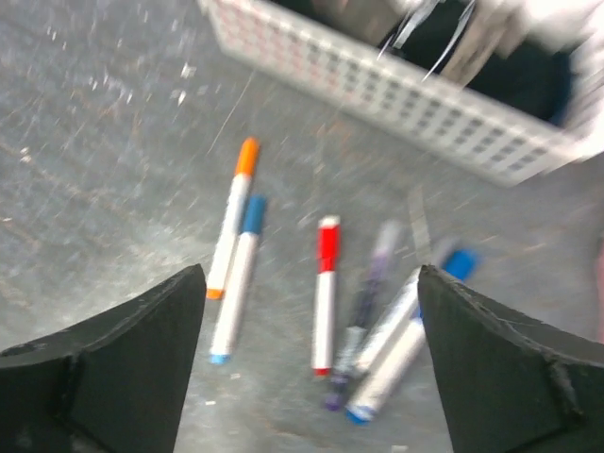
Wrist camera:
**Question:** Which is farther away in this picture, pixel (40, 143) or pixel (565, 102)?
**Answer:** pixel (40, 143)

**Question:** Quick one: depth of pixel (322, 143), in centimetres?
**Answer:** 32.5

**Question:** Camera-to-pixel (445, 298) range, in centimetres?
**Answer:** 11.8

**Question:** From the camera's point of view, is pixel (209, 306) more than 20 cm away?
**Answer:** Yes.

**Question:** how far between pixel (383, 138) and pixel (40, 143)
Use centimetres.
**Answer:** 27.2

